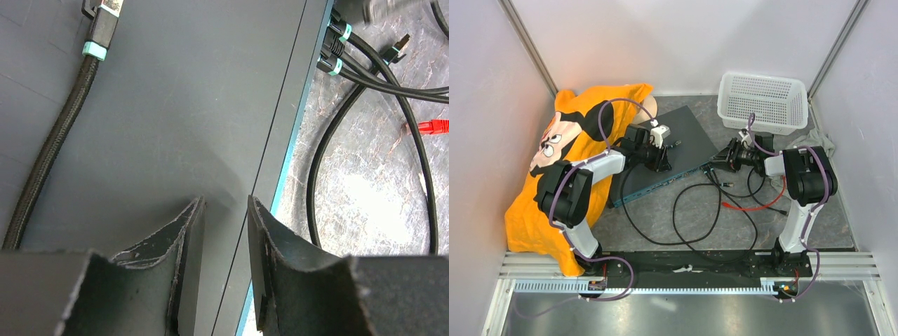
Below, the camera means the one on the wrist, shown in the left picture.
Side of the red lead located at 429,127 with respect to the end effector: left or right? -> right
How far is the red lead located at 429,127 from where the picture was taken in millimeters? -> 269
